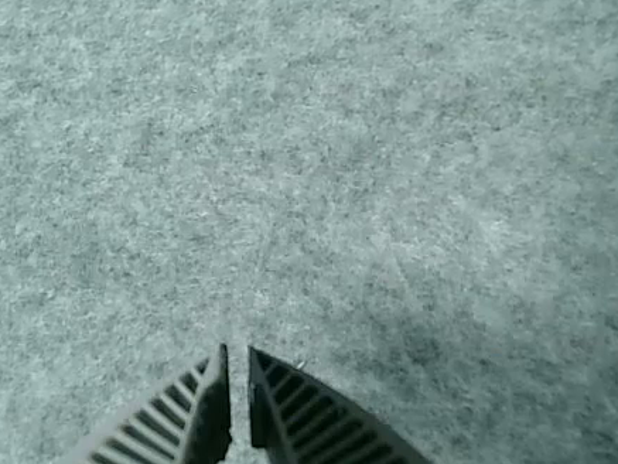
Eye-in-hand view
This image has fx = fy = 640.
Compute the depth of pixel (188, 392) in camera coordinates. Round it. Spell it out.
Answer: Eleven centimetres.
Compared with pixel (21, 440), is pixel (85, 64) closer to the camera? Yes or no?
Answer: No.
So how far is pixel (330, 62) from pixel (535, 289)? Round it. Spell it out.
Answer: Eight centimetres.
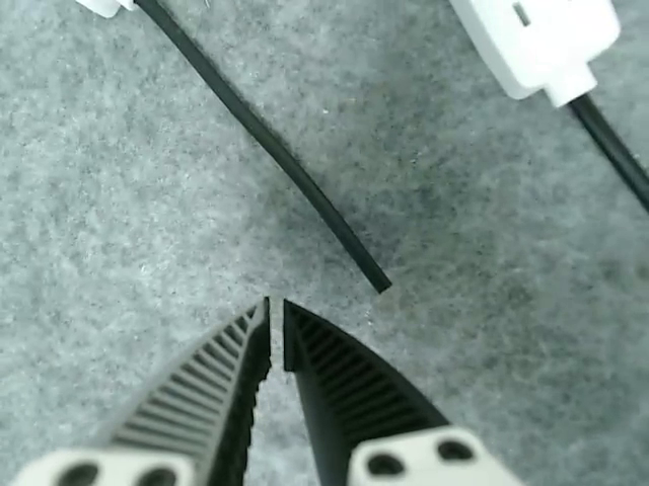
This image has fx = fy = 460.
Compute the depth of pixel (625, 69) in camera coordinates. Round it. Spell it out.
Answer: Twelve centimetres.
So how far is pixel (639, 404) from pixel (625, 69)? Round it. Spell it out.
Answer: Nine centimetres.
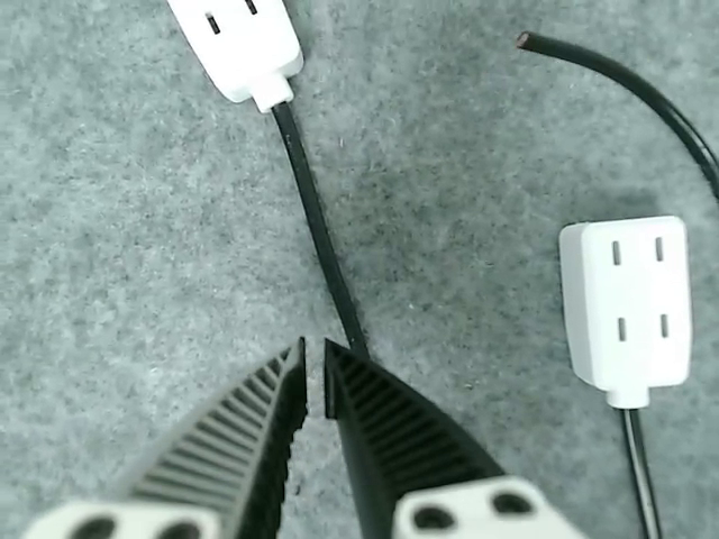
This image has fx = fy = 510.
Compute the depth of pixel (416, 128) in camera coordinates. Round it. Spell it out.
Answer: Fifteen centimetres.
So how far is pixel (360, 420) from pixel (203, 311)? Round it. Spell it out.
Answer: Seven centimetres.
